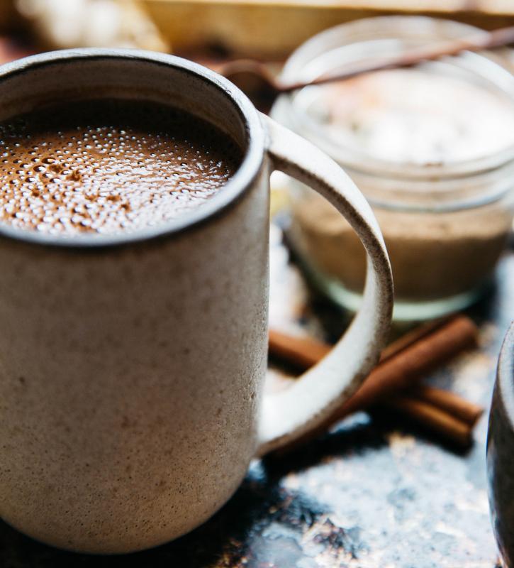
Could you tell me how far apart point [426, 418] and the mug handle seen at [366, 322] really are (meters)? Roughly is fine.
0.06
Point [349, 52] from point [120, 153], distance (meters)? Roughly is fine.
0.17
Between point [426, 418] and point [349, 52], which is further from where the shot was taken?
point [349, 52]
